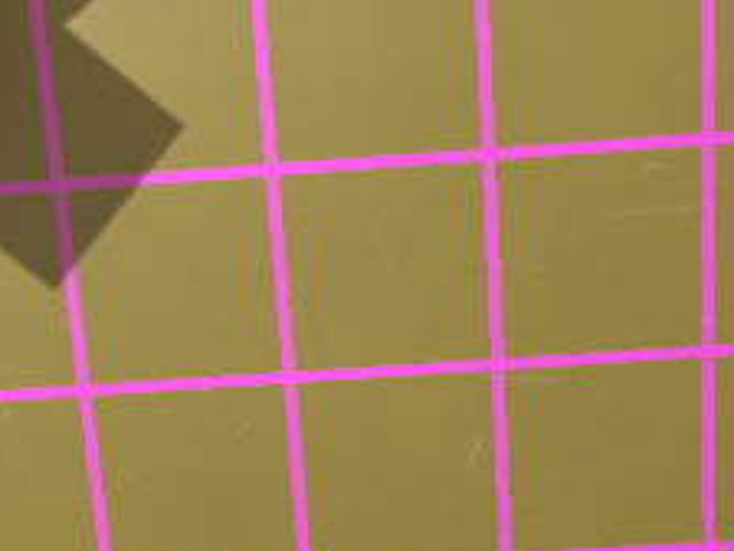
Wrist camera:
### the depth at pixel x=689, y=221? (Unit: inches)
9.0 inches.

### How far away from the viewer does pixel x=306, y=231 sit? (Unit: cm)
22.9 centimeters.

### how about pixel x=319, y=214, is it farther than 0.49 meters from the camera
No.

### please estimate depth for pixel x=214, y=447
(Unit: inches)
9.4 inches.

